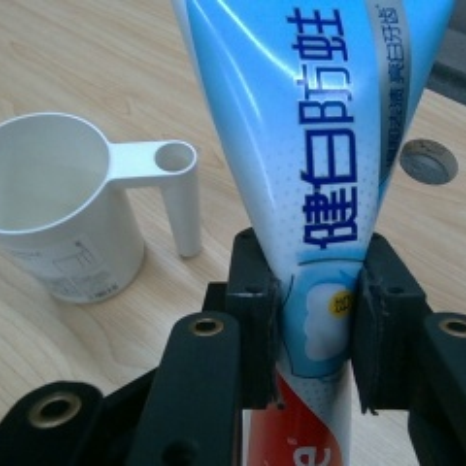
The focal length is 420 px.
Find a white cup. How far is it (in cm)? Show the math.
Pixel: (47, 208)
Endpoints: (75, 117), (75, 301)
Size in the image = 301 − 117 = 184 px
Physical size ≈ 10.9 cm
Depth = focal length × physical size / size in the image = 420 × 10.9 / 184 = 24.9 cm
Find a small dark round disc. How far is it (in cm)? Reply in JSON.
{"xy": [428, 162], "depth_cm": 35.7}
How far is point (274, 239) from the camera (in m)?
0.082
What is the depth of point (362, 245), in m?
0.085
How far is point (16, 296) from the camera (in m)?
0.274
